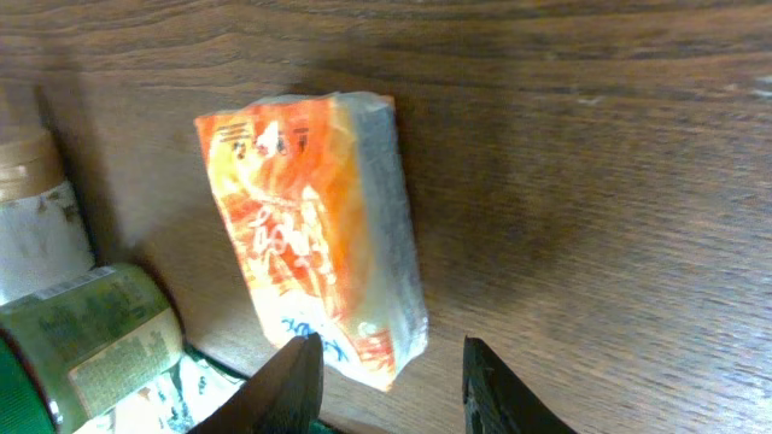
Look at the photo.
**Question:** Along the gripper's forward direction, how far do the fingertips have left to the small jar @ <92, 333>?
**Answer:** About 6.4 cm

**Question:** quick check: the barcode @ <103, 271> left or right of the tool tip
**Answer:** Left

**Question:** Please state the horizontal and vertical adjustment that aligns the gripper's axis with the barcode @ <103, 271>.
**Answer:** 14.2 cm left, 3.7 cm down

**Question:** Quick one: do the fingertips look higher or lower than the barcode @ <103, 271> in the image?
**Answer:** Lower

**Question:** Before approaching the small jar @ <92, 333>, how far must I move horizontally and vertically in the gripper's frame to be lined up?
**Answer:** 13.1 cm left, 4.9 cm down

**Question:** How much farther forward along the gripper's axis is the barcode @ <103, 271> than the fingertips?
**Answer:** About 9.4 cm

